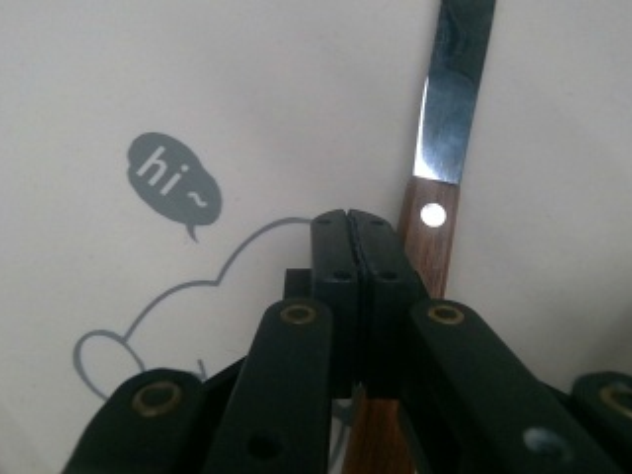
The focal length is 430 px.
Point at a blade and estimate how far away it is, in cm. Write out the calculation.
Position in the image: (465, 22)
Endpoints: (425, 82), (477, 93)
Size in pixels = sqrt((477 - 425)^2 + (93 - 82)^2) = 53 px
Physical size ≈ 1.5 cm
Depth = focal length * physical size / size in pixels = 430 * 1.5 / 53 = 12.2 cm
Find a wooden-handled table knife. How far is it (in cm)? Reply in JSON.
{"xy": [378, 449], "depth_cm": 8.6}
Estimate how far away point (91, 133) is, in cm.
11.9
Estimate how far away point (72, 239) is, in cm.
11.3
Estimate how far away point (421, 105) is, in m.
0.118
